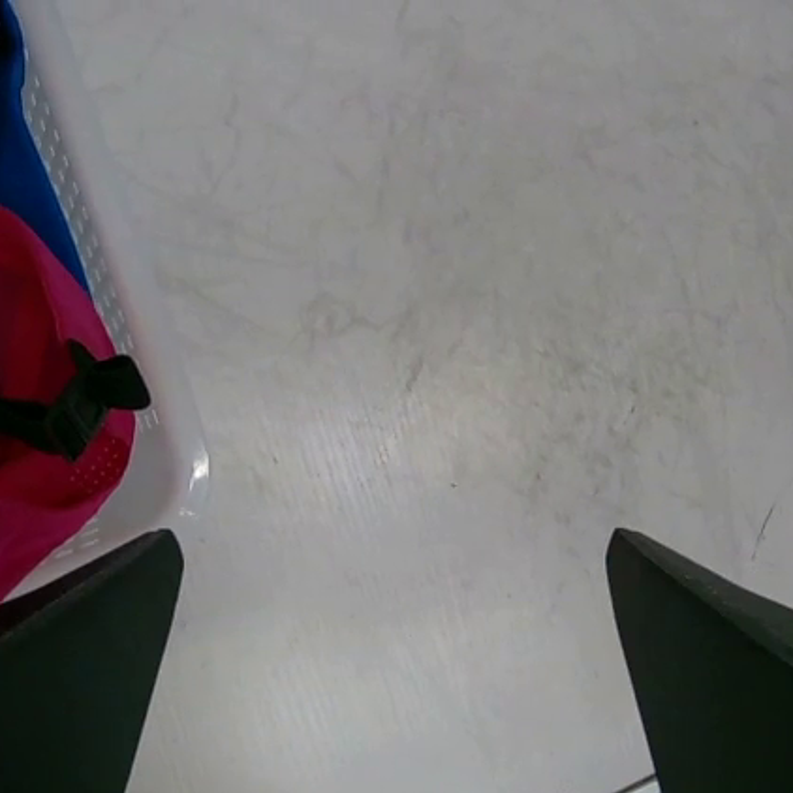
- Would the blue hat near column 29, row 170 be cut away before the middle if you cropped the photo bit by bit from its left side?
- yes
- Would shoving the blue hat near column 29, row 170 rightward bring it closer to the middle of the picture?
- yes
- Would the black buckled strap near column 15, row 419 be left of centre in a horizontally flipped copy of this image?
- no
